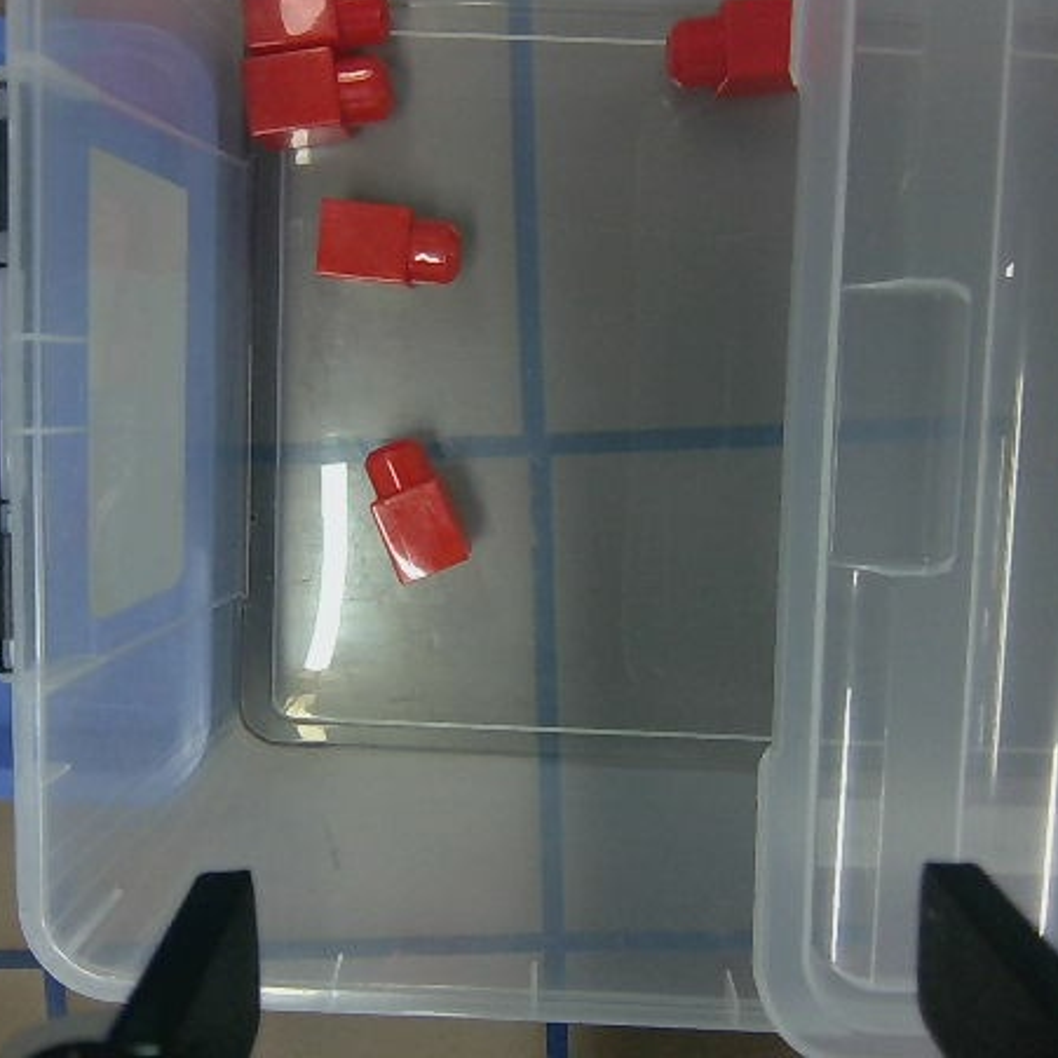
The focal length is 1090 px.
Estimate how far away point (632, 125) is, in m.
0.47
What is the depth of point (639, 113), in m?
0.47
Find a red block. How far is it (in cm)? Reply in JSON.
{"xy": [421, 529], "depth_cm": 45.3}
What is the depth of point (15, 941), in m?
0.51
